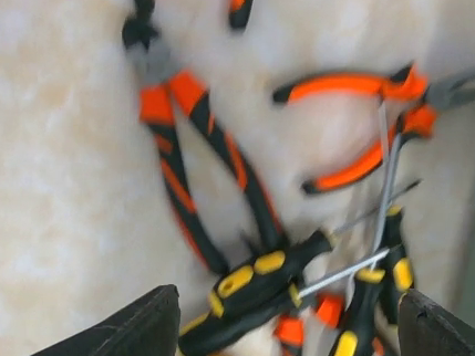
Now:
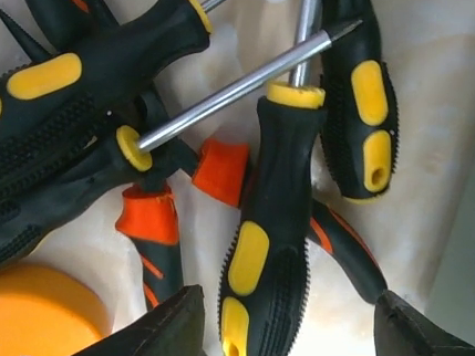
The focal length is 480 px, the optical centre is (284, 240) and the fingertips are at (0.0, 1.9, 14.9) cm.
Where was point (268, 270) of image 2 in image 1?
out of view
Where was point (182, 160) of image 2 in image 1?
[310, 305]
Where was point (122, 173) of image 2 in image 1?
[288, 306]
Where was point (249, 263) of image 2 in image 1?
[345, 352]
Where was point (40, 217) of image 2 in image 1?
[247, 325]
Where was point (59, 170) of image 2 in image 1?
[264, 302]
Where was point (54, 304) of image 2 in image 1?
out of view
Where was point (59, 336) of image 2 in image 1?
out of view
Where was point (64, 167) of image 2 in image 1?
[266, 301]
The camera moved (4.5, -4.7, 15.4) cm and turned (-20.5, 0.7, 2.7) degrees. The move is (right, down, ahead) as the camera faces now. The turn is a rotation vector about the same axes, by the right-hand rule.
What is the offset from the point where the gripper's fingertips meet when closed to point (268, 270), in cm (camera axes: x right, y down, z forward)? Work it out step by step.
In image 1: out of view, so can't triangulate
Depth by eye ≈ 14.9 cm
Right of the camera = (x − centre x) × depth / focal length = (268 − 284) × 14.9 / 480 = -0.5 cm
Down from the camera = (y − centre y) × depth / focal length = (270 − 240) × 14.9 / 480 = 0.9 cm
Offset = (right, down, depth) − fingertips = (-0.5, 0.9, 14.9) − (0.0, 1.9, 14.9) = (-0.5, -1.0, 0.0) cm
Between the fingers? maybe
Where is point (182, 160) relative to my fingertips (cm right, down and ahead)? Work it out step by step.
In image 1: (310, 305)
Lens distortion: small
With the camera's turn undone = (310, 305) rotated by (20.5, -0.7, -2.7) degrees = (303, 130)
Disparity in x = 303 − 182 = 121 px
Pixels from centre = 303 − 284 = 19 px
Depth = (focal length × move right − pixels from centre × move ahead) / disparity = (480 × 4.5 − 19 × 15.4) / 121 = (2160 − 292.6) / 121 = 1867.4 / 121 = 15.4 cm
Right of the camera = (x − centre x) × depth / focal length = (182 − 284) × 15.4 / 480 = -3.3 cm
Down from the camera = (y − centre y) × depth / focal length = (160 − 240) × 15.4 / 480 = -2.6 cm
Offset = (right, down, depth) − fingertips = (-3.3, -2.6, 15.4) − (0.0, 1.9, 14.9) = (-3.3, -4.5, 0.5) cm
Between the fingers? no
